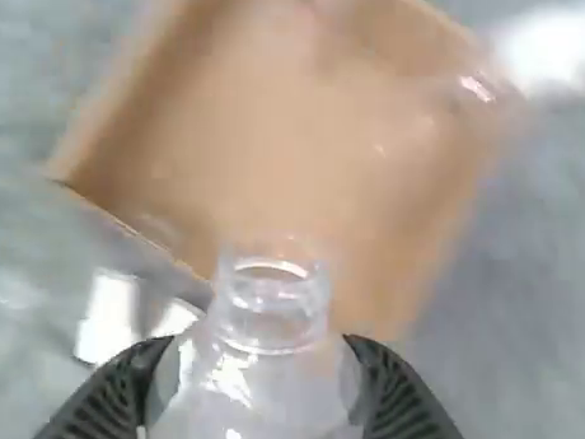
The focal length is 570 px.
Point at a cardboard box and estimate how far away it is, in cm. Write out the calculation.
Position in the image: (261, 113)
Edges: (151, 30), (455, 240)
Span in the image = sqrt((455 - 151)**2 + (240 - 30)**2) = 369 px
True span ~ 19.2 cm
Depth = focal length * true span / span in the image = 570 * 19.2 / 369 = 29.7 cm
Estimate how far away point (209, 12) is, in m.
0.31
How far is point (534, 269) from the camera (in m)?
0.33
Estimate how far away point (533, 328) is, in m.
0.32
